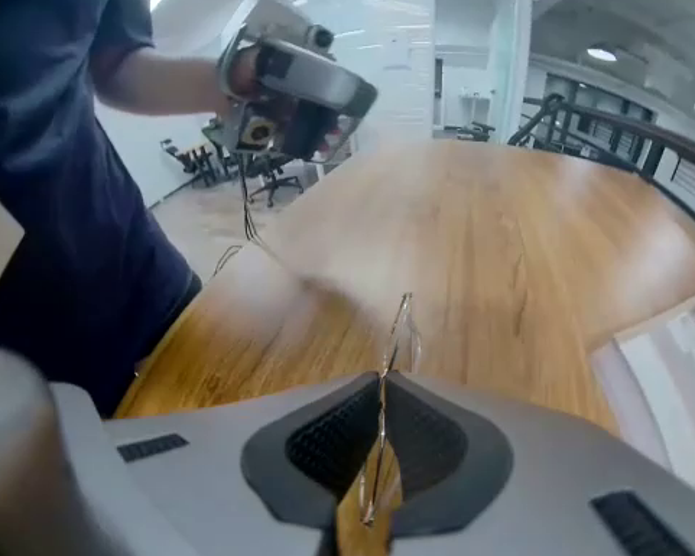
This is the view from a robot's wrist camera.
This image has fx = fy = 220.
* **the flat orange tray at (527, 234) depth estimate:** not in the image
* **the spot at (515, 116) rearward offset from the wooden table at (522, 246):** 1.43 m
